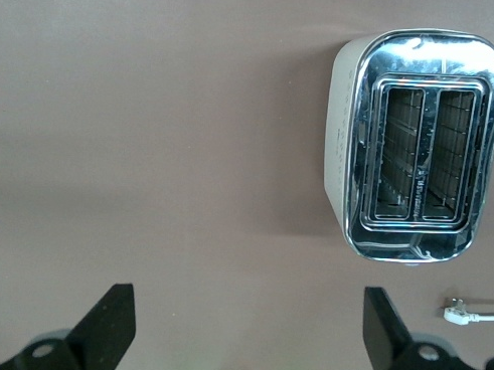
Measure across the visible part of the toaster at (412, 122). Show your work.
Real span ≈ 24.2 cm
Edges: (399, 261), (421, 30)
Apparent span = √((421 - 399)² + (261 - 30)²) = 232 px
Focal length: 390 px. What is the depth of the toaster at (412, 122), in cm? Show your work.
Depth = focal length × real span / apparent span = 390 × 24.2 / 232 = 40.7 cm
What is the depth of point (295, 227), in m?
0.611
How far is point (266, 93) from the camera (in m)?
0.559
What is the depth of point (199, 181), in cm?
58.8
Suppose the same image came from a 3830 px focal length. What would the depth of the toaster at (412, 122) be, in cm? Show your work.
Depth = focal length × real span / apparent span = 3830 × 24.2 / 232 = 399.5 cm
